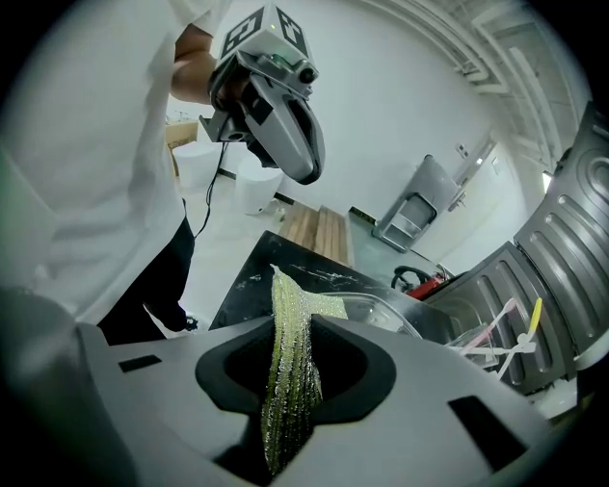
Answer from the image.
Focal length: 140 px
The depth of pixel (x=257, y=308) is 12.8 cm.
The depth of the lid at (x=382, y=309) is 18.4 cm.
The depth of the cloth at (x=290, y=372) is 6.9 cm.
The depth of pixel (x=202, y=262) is 99.3 cm.
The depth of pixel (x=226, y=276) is 100.4 cm.
